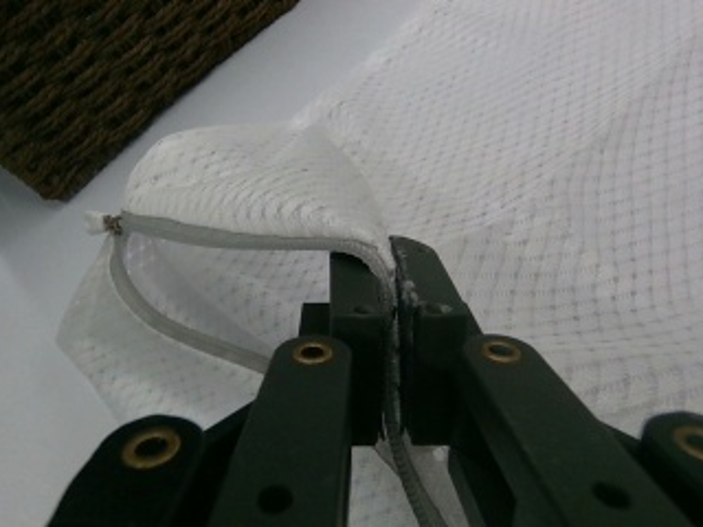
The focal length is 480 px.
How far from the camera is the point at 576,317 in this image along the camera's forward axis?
16.6 centimetres

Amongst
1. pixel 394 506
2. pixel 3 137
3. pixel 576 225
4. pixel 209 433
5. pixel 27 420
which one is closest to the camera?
pixel 209 433

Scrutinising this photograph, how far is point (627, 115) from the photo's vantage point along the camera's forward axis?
19.9cm

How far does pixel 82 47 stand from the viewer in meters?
0.242

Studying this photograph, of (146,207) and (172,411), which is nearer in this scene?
(146,207)

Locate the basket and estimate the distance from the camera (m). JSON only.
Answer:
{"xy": [73, 75], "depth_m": 0.248}

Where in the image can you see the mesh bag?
(598, 165)

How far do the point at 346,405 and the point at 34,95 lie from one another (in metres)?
0.261

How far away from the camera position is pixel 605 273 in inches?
6.70

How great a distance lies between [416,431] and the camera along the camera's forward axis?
0.081 meters

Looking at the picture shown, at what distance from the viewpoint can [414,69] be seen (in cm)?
25.0

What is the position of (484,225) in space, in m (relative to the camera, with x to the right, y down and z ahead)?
(0.054, -0.016, 0.193)

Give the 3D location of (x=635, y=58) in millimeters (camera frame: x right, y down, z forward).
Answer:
(128, -92, 213)

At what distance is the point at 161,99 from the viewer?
284mm

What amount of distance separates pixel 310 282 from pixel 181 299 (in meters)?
0.054

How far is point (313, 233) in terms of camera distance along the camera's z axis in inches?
4.32

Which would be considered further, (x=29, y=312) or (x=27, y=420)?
(x=29, y=312)

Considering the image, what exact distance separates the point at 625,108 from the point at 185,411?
0.719 feet

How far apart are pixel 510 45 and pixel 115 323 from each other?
0.232 meters
